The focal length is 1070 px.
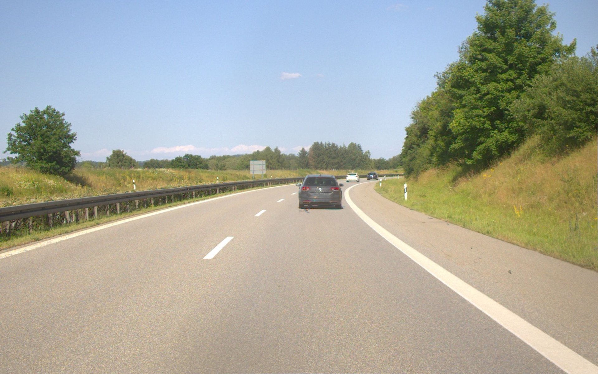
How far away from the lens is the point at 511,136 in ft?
204

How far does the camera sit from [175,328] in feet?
33.9

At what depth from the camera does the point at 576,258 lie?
60.0 ft

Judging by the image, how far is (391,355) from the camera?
887 centimetres

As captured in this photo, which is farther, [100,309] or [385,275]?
[385,275]

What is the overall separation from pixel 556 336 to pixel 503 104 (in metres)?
53.9

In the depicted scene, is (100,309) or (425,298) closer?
(100,309)

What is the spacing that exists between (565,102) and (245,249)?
100 feet

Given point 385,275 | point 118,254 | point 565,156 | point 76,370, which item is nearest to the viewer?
point 76,370

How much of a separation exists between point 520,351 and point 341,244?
502 inches

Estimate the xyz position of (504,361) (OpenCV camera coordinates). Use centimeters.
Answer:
(167, 143, 862)

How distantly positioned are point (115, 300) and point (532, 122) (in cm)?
5171

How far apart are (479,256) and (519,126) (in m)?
46.1

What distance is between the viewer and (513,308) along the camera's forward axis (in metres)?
11.9

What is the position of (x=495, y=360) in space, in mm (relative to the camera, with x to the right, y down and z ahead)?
(1628, 1441, 8749)

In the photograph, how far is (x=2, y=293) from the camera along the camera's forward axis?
13254mm

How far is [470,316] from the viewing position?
11.3m

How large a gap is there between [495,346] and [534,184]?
126 ft

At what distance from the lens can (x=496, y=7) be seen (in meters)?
63.2

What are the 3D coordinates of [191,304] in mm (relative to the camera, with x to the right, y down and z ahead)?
(-1199, 1362, 12107)

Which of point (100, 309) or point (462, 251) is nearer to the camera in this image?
point (100, 309)

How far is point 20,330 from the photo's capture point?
400 inches

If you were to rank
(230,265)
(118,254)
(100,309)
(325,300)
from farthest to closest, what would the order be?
(118,254), (230,265), (325,300), (100,309)
